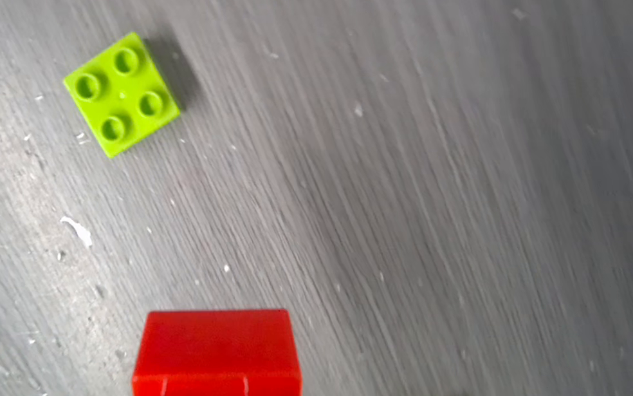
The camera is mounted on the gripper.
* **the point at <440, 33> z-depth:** 7.3 inches
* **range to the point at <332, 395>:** 8.1 inches
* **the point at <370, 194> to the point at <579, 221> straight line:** 3.6 inches
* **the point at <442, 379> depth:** 8.4 inches
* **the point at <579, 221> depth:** 8.3 inches
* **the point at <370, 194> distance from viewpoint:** 7.5 inches
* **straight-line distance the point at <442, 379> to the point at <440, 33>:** 5.6 inches
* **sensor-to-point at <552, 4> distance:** 7.5 inches
